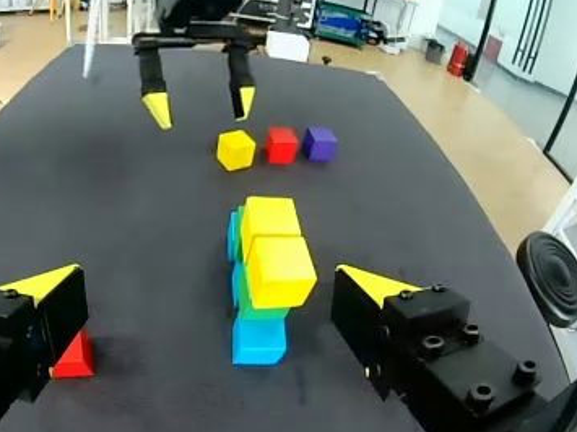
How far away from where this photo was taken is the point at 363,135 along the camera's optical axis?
0.485m

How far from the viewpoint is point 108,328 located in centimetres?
21.1

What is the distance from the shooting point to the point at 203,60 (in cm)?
56.9

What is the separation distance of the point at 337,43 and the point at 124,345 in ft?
12.934

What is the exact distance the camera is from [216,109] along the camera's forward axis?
0.455 m

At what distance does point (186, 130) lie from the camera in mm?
401

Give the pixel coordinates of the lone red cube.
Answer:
(72, 356)

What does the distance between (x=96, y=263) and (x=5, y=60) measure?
2896 millimetres

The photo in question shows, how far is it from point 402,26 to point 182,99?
4.366 m

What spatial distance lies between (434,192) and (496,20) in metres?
4.375

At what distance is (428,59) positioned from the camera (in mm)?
3863

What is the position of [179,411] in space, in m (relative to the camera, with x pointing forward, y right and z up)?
(0.186, -0.061, -0.128)

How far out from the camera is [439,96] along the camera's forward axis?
2919mm

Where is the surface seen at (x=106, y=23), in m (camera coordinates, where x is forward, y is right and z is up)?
(2.234, -1.486, 1.582)

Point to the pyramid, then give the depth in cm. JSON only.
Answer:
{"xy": [270, 268], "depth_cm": 18.0}

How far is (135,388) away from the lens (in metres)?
0.187

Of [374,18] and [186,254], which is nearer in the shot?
[186,254]

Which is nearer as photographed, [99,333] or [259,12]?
[99,333]
